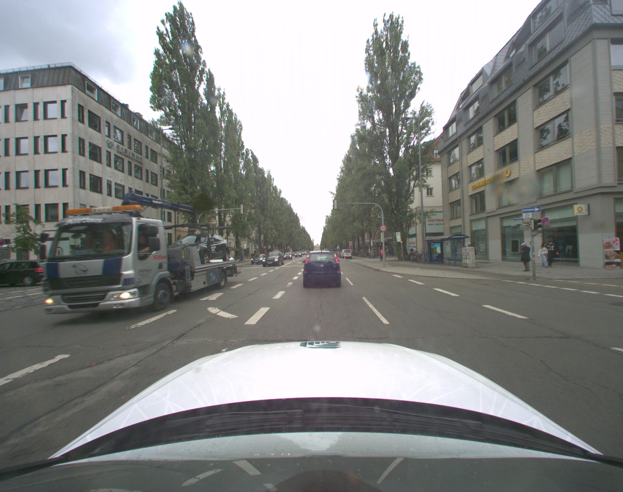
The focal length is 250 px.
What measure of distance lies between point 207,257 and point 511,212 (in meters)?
25.5

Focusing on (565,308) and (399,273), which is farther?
(399,273)

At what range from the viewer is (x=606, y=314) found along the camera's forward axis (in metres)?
5.44

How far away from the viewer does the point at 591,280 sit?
10.9 metres

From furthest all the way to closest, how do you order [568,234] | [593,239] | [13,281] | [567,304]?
[568,234] → [593,239] → [13,281] → [567,304]

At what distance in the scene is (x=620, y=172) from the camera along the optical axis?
1756 centimetres

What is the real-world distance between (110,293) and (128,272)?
0.68 metres

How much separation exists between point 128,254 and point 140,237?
166 centimetres

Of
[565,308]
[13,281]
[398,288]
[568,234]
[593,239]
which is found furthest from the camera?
[568,234]

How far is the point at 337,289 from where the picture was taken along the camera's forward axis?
33.2ft

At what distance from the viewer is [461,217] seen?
96.2 feet

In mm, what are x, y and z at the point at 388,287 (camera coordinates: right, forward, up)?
(3206, 10138, -1732)

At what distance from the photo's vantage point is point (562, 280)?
11331 millimetres

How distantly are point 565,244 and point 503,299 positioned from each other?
65.2 feet

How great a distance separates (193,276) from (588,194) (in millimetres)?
23453

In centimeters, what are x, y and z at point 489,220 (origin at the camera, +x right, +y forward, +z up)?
(1819, 2478, 257)

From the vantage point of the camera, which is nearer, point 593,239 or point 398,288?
point 398,288

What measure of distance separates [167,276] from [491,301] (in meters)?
9.60

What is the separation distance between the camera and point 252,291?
10.1 m

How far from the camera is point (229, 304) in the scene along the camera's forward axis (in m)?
7.43

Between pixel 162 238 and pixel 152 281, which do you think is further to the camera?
pixel 162 238

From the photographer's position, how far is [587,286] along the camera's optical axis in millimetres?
9331

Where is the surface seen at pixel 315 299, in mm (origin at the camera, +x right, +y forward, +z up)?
(123, 8039, -1725)
